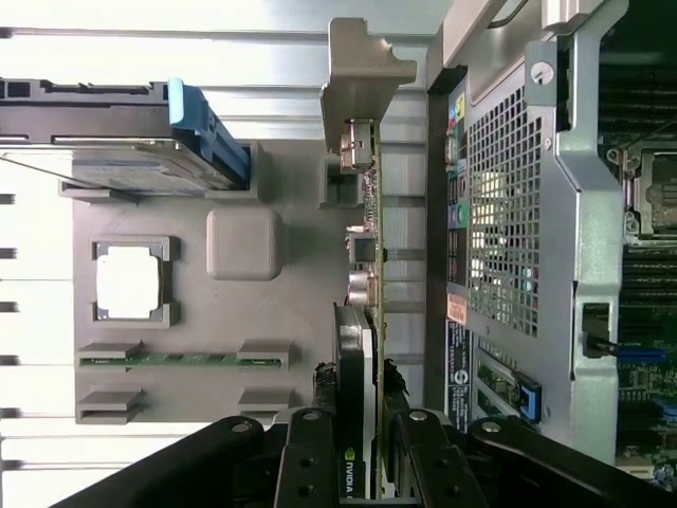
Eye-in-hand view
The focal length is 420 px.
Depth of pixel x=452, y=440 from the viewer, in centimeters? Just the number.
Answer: 10.0
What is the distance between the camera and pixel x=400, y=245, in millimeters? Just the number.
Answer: 314
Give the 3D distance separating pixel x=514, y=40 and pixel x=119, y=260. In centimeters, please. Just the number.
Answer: 28.7
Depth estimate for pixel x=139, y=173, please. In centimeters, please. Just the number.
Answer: 21.2
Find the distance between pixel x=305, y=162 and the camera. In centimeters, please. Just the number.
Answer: 30.5
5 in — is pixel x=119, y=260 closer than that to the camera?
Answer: No
